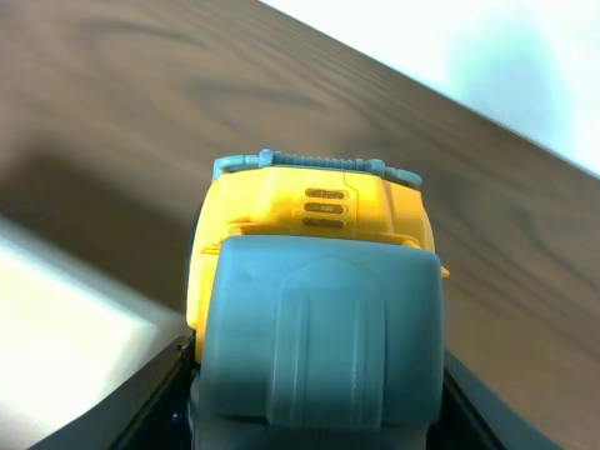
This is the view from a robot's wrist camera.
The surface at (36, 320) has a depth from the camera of 11.7 inches.
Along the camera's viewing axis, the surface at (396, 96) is 14.2 inches out.
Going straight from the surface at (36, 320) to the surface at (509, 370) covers 14.5 inches.
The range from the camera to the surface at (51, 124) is 12.7 inches.
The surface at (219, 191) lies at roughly 3.6 inches from the camera.
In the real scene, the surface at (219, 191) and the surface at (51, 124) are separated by 11.9 inches, point to point.
